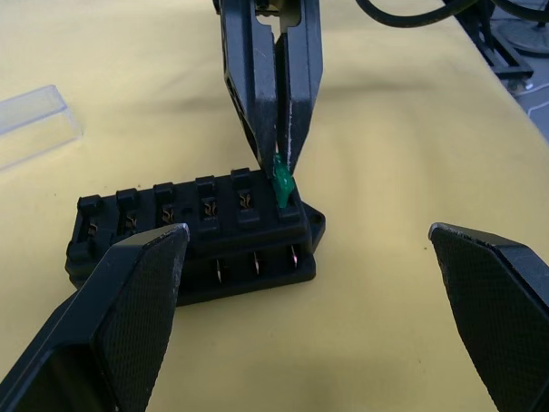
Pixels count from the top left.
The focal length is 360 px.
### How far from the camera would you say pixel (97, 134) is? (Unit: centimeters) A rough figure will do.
22

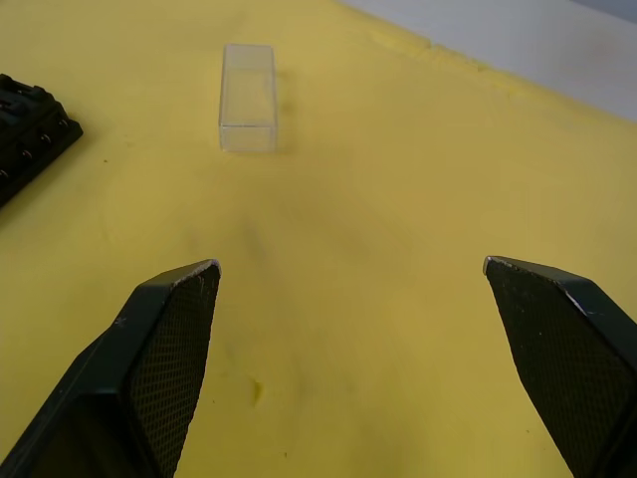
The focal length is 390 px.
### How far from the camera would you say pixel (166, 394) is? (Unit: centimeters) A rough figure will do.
7

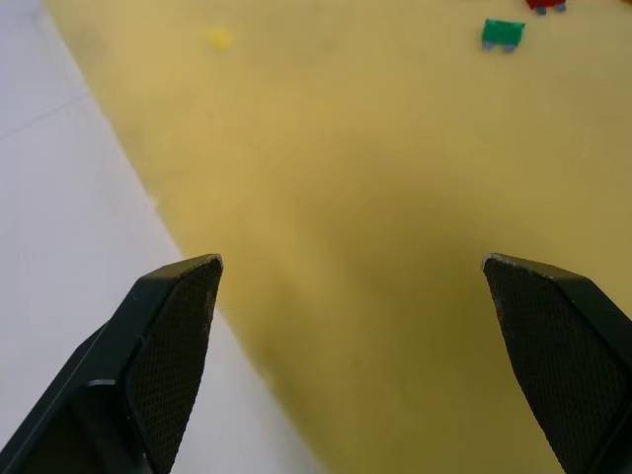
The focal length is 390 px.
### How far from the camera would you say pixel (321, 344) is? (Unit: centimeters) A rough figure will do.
13

